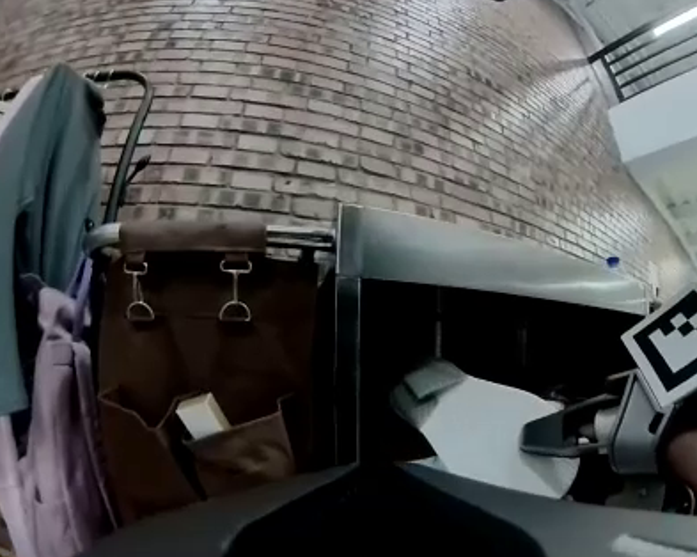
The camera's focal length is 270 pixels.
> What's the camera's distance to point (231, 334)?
10.5 in
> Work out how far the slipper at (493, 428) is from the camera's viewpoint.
8.5 in
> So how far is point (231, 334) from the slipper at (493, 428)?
11.4 in
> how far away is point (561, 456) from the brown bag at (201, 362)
13.5 in
